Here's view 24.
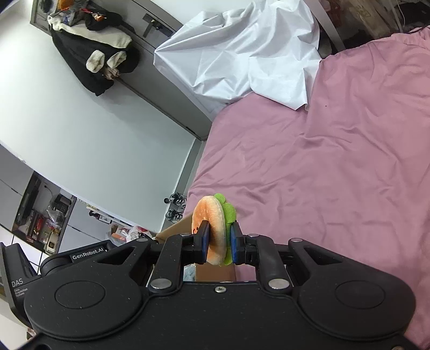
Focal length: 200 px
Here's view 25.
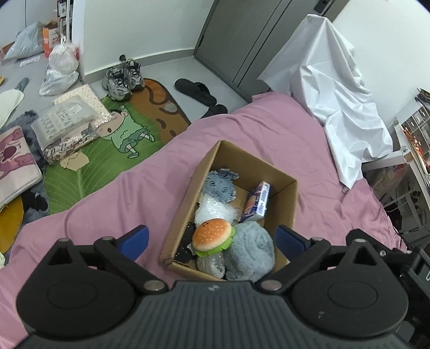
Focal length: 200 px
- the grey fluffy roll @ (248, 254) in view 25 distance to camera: 235 mm.
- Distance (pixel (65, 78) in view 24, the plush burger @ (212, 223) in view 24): 1577 mm.
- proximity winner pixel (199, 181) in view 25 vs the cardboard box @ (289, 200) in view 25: Pixel (199, 181) in view 25.
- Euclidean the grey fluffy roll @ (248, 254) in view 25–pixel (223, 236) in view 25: 40 mm.
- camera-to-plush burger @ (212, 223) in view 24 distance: 130 mm.
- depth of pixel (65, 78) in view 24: 978 mm.
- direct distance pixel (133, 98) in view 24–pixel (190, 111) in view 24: 465 mm.
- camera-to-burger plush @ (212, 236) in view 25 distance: 245 mm.
